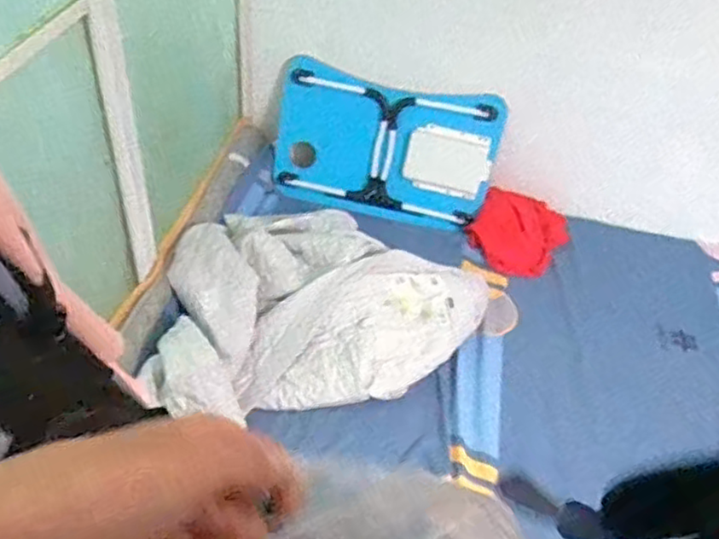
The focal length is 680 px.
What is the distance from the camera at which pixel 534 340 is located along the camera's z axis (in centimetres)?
168.9

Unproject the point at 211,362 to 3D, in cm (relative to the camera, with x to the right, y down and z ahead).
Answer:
(-28.0, 17.6, 127.4)

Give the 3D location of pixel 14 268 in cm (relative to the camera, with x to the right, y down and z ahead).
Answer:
(-33.4, -0.1, 64.8)

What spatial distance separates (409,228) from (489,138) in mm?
334

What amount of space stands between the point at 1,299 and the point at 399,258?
3.471ft

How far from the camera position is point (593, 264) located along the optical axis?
1.86 m

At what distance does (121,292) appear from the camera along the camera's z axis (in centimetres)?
130.5

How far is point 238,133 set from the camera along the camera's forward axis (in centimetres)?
187.3

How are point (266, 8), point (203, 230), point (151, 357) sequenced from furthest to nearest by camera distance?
1. point (266, 8)
2. point (203, 230)
3. point (151, 357)

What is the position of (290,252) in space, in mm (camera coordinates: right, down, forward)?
(-159, -38, 1555)

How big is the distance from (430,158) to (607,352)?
0.69m

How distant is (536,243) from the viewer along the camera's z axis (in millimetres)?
1867

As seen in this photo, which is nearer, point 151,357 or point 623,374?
point 151,357

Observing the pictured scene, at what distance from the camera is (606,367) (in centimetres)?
167.5

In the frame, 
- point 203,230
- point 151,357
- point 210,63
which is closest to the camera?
point 151,357

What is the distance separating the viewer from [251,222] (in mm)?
1618

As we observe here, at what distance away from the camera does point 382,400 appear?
4.806 feet

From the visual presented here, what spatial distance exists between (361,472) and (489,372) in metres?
0.42

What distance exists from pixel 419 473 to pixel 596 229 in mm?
967

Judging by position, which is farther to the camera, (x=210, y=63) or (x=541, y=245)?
(x=541, y=245)

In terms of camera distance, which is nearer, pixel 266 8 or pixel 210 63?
pixel 210 63

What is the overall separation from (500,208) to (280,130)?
650 mm

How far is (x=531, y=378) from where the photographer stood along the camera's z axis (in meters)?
1.61
